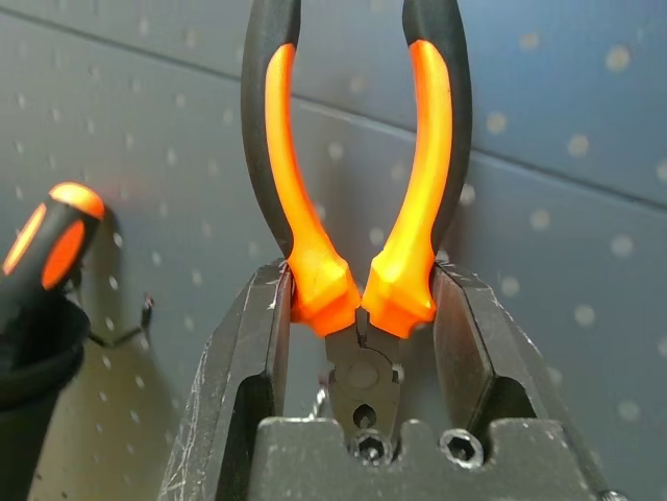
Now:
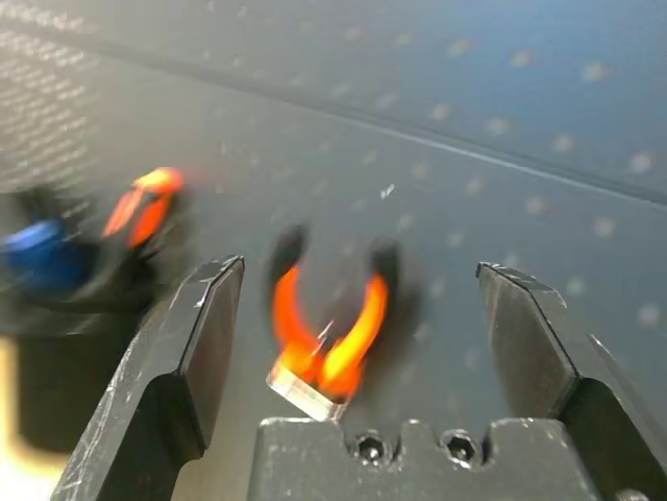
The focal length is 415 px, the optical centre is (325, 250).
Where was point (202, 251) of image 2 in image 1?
[135, 291]
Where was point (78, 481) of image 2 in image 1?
on the gripper
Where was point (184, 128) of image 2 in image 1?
[108, 128]
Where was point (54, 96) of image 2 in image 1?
out of view
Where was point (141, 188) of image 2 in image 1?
[44, 209]
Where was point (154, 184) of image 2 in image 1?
[65, 203]
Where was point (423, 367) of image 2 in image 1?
hidden
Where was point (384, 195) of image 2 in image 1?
hidden
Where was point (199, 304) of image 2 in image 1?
on the gripper
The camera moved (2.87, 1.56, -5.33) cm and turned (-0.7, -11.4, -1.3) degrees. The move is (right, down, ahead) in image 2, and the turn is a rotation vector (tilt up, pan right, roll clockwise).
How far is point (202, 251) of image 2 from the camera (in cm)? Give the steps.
In image 1: (135, 291)
Lens distortion: small
Corrected for the turn = (135, 291) rotated by (0.7, 11.4, 1.3) degrees = (227, 280)
Shift in y = 280 - 251 = 29 px
Pixels from centre = 280 - 250 = 30 px
Depth = (focal length · move down - pixels from centre · move ahead) / shift = (415 · 1.56 - 30 · (-5.33)) / 29 = (647.4 - (-159.9)) / 29 = 807.3 / 29 = 27.8 cm
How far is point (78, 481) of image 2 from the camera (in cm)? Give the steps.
In image 1: it moves with the camera, so can't triangulate
Depth by eye ≈ 6.1 cm
